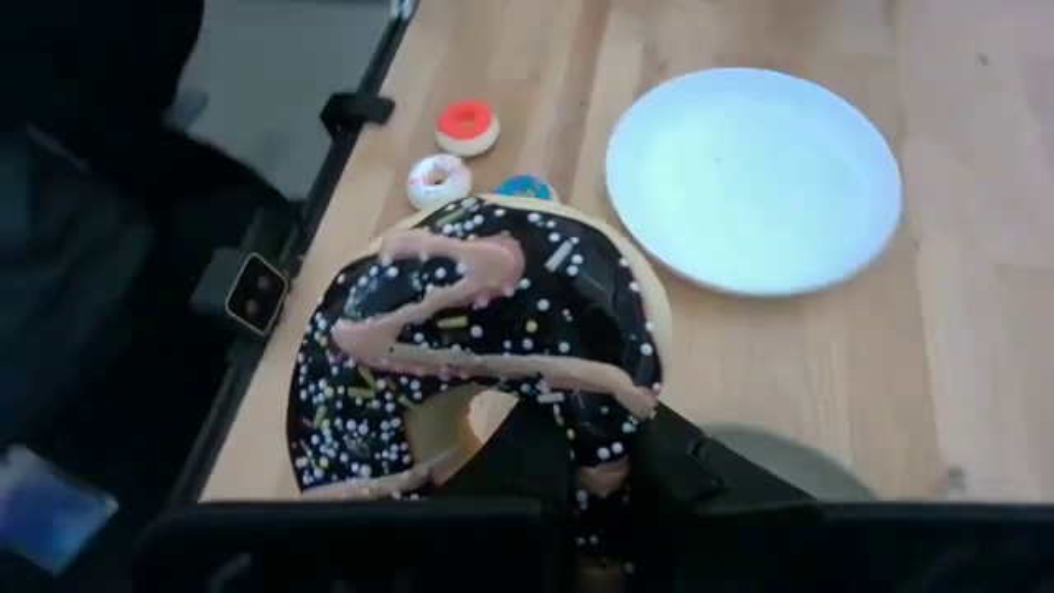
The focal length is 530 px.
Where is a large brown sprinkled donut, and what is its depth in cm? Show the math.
Location: (499, 297)
Endpoints: (311, 323), (655, 398)
Size in the image = sqrt((655 - 311)^2 + (398 - 323)^2) = 352 px
Physical size ≈ 6.1 cm
Distance from the camera = focal length * physical size / size in the image = 530 * 6.1 / 352 = 9.2 cm
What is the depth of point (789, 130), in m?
0.384
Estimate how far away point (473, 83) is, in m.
0.444
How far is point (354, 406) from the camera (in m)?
0.093
